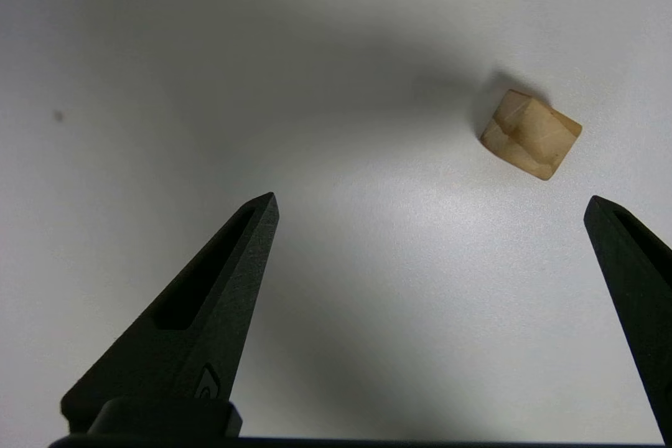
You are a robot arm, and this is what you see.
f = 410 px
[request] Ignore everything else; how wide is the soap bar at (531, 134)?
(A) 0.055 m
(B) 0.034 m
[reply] B
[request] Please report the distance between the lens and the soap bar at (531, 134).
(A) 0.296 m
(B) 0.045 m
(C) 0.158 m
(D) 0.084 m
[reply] C
